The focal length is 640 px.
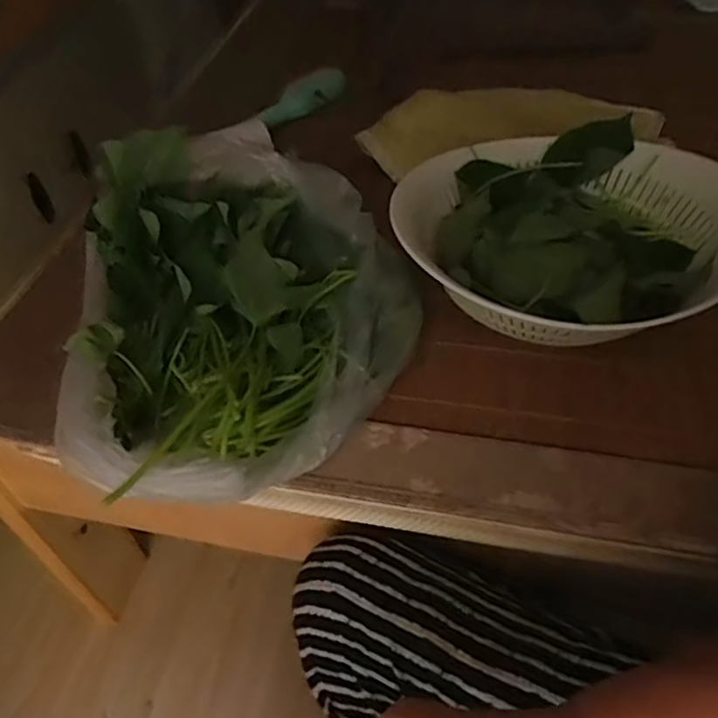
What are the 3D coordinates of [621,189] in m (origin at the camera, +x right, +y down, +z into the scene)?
(0.237, -0.153, 0.573)

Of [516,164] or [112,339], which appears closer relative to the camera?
[112,339]

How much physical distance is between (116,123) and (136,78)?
0.160 m

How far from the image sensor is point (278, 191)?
519mm

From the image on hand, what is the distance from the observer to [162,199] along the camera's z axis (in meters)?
0.497

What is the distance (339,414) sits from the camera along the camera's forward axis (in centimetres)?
45.5

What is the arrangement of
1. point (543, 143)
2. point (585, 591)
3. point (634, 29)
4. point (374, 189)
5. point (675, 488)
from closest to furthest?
1. point (675, 488)
2. point (585, 591)
3. point (543, 143)
4. point (374, 189)
5. point (634, 29)

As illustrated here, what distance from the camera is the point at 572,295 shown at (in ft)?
1.583

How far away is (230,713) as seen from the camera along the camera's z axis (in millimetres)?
783

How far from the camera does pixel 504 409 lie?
484 millimetres

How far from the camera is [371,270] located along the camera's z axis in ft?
1.629

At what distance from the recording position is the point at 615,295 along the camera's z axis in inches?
18.86

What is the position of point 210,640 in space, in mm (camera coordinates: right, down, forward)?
(-193, 367, 828)

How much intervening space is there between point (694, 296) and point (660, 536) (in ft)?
0.592

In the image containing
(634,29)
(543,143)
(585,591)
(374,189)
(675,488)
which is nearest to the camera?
(675,488)

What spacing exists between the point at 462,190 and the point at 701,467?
290mm

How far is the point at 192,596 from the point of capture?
0.857 m

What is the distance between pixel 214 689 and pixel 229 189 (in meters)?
0.624

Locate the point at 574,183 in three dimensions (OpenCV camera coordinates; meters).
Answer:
(0.196, -0.160, 0.580)

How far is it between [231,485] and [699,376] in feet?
1.197

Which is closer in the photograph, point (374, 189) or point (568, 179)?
point (568, 179)

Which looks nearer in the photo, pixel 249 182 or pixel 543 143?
pixel 249 182

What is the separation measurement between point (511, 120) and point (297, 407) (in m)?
0.419
